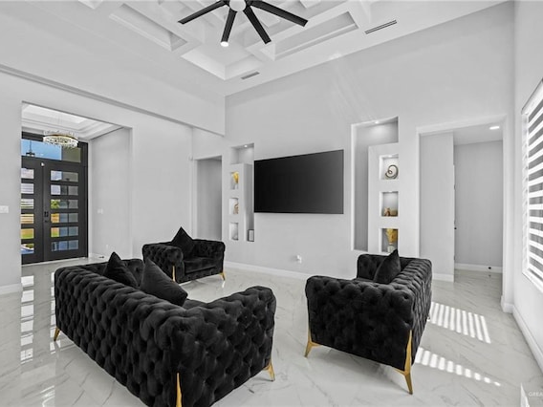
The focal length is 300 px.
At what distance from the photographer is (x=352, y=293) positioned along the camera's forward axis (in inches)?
84.9

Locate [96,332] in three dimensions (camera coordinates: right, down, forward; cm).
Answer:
(-120, 88, 206)

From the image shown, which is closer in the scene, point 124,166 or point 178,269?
point 178,269

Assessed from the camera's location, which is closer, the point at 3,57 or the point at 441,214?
the point at 3,57

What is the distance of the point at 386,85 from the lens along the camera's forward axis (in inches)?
178

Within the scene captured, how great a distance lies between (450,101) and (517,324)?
110 inches

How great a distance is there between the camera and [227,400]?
1.95 meters

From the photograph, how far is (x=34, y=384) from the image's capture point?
2.13 metres

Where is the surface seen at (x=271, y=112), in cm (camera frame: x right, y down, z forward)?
(-1, -177, 579)

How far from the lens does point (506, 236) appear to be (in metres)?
3.60

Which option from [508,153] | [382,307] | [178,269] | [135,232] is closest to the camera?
[382,307]

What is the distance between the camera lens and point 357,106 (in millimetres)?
4786

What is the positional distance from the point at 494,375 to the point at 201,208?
20.8ft

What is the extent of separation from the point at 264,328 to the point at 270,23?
3.93 meters

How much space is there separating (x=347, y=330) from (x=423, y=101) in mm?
3491

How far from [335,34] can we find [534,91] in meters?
2.55

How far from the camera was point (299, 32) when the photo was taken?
413 centimetres

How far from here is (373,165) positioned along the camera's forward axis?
14.8ft

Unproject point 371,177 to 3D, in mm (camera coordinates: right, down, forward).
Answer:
(1527, -403, 4530)

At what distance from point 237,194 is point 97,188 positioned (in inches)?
146

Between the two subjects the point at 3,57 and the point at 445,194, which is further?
the point at 445,194

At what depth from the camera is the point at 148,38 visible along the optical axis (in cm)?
427

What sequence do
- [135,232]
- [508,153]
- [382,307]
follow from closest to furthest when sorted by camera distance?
1. [382,307]
2. [508,153]
3. [135,232]
